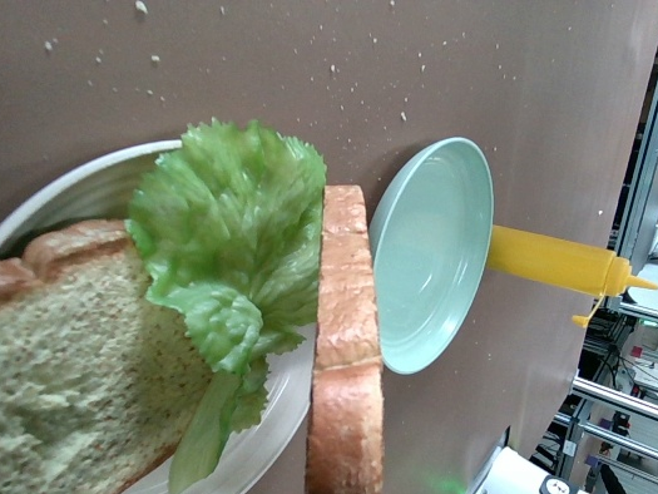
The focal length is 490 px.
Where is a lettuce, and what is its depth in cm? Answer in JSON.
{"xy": [227, 251], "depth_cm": 20.3}
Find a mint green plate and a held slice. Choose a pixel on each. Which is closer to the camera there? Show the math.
Mint green plate: pixel (428, 251), depth: about 44.1 cm
Held slice: pixel (345, 375), depth: about 12.1 cm
Depths: 12.1 < 44.1
Answer: held slice
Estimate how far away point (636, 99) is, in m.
1.064
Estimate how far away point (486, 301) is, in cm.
62.4
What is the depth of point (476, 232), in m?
0.480
